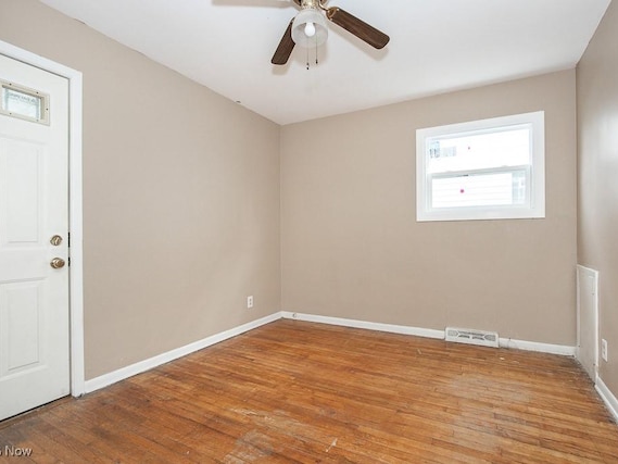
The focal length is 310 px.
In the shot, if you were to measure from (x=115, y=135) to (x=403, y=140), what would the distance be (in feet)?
9.07

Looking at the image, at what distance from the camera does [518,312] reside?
9.62 feet

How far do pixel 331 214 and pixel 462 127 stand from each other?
67.9 inches

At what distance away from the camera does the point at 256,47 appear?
2493mm

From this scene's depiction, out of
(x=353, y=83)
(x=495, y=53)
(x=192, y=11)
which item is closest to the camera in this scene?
(x=192, y=11)

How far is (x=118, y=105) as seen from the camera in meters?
2.46

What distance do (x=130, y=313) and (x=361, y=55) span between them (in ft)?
9.21

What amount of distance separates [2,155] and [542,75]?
4211mm

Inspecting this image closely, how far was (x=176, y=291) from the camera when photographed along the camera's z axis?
2888 millimetres

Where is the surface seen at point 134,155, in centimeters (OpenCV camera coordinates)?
(-140, -61, 255)

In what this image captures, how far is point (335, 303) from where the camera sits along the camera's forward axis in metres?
3.90

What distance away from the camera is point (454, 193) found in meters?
3.26

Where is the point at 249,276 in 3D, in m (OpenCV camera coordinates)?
(-0.70, 0.53, 3.72)

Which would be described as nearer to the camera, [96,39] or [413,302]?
[96,39]

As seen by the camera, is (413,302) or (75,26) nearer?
(75,26)

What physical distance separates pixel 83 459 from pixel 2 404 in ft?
2.46

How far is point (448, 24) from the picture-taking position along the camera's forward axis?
2.19 m

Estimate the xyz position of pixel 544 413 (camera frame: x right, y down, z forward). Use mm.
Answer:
(1461, 1122, 1880)

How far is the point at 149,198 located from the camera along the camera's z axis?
2.67 meters

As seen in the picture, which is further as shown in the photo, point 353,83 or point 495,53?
point 353,83

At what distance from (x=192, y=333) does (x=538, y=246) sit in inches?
133

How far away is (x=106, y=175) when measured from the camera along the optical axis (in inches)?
93.9

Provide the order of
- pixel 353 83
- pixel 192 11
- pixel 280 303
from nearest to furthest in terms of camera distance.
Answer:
pixel 192 11, pixel 353 83, pixel 280 303
